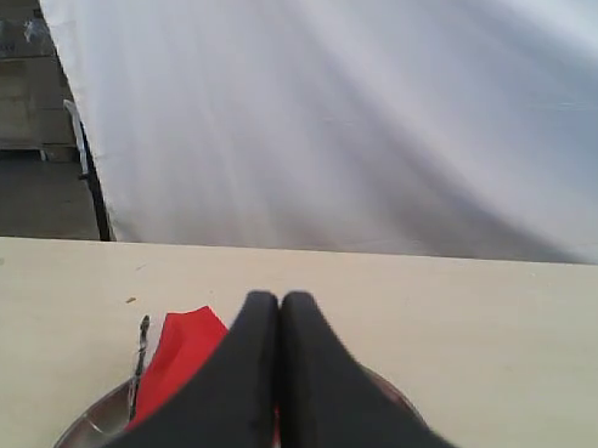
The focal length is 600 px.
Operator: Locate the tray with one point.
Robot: (x=90, y=440)
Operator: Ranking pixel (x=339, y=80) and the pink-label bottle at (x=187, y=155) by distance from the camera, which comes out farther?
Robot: pink-label bottle not found
